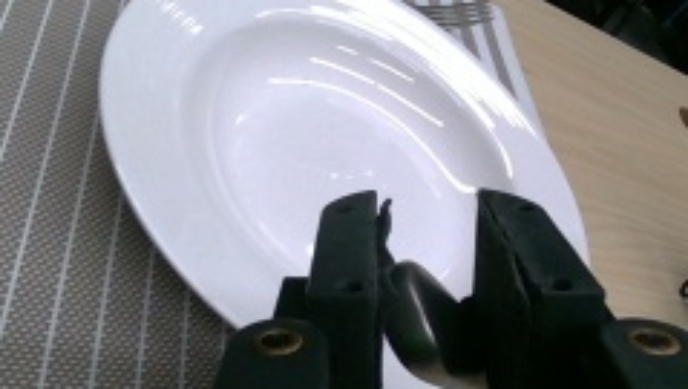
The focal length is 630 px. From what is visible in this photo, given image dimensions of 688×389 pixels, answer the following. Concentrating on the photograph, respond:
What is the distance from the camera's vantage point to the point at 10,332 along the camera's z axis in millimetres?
176

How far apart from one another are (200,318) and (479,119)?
6.72 inches

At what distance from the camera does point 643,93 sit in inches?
20.17

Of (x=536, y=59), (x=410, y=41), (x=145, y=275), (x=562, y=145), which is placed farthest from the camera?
(x=536, y=59)

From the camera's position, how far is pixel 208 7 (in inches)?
9.91

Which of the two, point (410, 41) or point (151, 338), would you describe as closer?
point (151, 338)

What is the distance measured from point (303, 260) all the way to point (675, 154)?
366mm

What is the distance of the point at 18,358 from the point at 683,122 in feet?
1.821

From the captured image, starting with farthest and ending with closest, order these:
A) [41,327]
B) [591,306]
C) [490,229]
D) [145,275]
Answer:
[145,275], [41,327], [490,229], [591,306]

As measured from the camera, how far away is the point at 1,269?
0.607 ft

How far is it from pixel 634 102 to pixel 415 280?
0.467 metres

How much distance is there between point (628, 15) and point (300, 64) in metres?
2.439

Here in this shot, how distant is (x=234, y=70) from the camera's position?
26.2 centimetres

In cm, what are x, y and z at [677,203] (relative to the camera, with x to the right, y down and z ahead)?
(23.5, 0.6, 42.6)

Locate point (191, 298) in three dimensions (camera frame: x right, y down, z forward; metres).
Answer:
(-0.050, 0.034, 0.208)

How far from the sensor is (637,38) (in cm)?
238.9

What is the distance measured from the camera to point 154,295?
7.98 inches

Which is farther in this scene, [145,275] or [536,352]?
[145,275]

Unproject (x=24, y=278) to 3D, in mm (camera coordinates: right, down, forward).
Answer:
(-93, 25, 186)

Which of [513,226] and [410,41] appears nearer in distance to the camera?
[513,226]

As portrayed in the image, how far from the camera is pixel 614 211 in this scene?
1.233ft

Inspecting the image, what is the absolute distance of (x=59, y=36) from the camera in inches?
9.71
